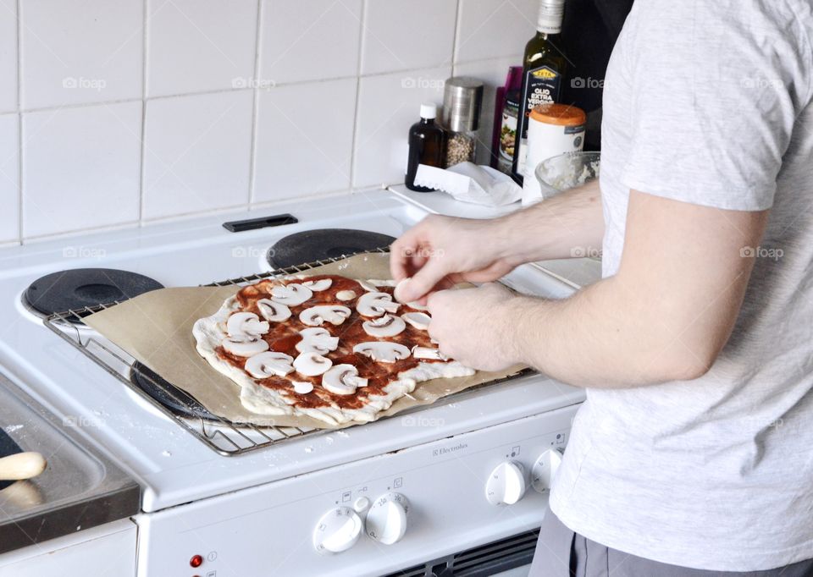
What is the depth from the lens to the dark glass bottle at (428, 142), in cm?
280.4
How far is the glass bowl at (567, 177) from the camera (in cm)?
268.2
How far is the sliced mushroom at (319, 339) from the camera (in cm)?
239.7
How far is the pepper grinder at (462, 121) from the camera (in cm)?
282.6
